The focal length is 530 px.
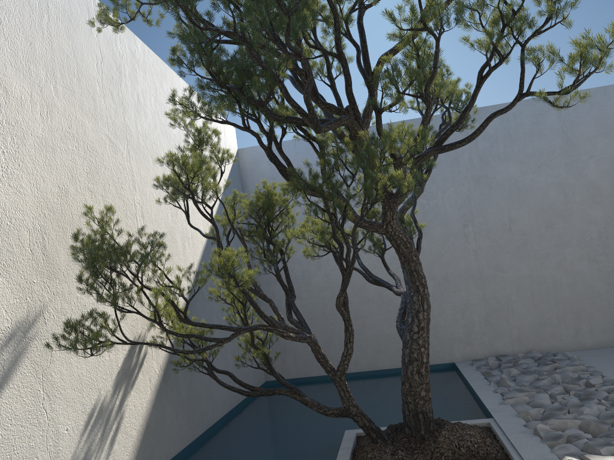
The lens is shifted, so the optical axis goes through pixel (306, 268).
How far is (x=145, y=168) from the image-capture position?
3.73m

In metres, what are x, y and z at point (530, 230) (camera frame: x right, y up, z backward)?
(2.42, 0.41, -5.73)

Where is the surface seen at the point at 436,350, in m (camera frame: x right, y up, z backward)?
(1.43, -0.91, -5.87)

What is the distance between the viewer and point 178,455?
3.66 meters

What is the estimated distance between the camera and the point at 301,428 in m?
4.08

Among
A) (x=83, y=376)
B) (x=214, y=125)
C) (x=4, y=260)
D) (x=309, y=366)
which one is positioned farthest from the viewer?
(x=309, y=366)

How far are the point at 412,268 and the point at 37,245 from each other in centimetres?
198

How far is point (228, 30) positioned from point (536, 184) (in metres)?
4.54

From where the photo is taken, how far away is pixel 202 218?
4751 millimetres

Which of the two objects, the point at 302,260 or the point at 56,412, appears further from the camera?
the point at 302,260

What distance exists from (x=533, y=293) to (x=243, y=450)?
12.0ft

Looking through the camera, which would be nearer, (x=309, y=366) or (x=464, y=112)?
(x=464, y=112)

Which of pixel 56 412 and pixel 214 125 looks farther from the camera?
pixel 214 125

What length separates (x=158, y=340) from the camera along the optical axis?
3583 mm

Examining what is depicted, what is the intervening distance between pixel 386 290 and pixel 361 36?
3.58 metres

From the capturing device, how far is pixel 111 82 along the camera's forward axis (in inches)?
134

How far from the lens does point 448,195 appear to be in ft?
19.3

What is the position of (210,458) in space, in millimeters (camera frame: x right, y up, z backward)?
(-653, -1291, -3599)

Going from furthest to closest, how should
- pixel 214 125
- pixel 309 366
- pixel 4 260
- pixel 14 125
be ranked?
pixel 309 366
pixel 214 125
pixel 14 125
pixel 4 260

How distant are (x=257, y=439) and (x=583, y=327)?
377cm

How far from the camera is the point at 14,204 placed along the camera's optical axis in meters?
2.36

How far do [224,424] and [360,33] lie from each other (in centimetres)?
324

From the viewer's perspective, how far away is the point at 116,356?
9.95ft
